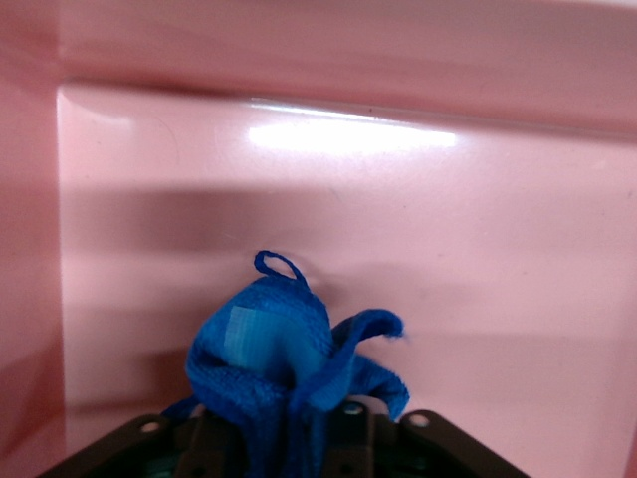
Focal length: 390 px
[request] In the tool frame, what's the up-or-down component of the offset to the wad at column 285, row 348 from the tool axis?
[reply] 2.8 cm up.
